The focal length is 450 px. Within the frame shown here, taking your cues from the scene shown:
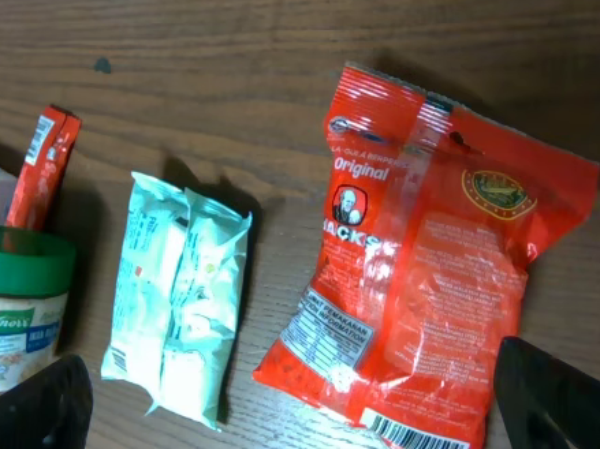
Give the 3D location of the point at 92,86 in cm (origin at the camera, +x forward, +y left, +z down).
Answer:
(28.5, 13.7, -9.1)

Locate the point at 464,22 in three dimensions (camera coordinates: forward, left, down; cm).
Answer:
(20.7, -7.6, -9.4)

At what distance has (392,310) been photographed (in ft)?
0.58

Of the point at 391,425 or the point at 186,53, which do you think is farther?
the point at 186,53

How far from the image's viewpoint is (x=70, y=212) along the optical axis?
0.29 meters

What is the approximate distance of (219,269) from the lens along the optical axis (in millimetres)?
225

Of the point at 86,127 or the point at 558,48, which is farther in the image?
the point at 86,127

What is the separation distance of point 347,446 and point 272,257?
10.3cm

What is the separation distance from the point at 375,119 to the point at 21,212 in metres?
0.24

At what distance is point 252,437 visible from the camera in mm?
241

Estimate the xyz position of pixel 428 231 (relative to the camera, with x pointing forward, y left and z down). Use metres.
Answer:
(0.172, -0.049, 0.003)

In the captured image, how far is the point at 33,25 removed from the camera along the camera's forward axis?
12.01 inches

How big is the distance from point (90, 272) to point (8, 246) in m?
0.05

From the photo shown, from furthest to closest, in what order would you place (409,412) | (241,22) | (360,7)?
(241,22), (360,7), (409,412)

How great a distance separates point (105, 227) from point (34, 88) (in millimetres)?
120

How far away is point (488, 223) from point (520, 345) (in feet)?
0.29

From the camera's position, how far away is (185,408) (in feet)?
0.77

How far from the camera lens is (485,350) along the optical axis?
0.559 feet

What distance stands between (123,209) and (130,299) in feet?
0.22

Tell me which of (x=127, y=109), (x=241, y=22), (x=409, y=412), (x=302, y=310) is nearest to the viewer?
(x=409, y=412)

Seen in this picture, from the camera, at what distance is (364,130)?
194 mm

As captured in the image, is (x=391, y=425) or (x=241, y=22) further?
(x=241, y=22)

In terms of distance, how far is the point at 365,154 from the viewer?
0.19 meters
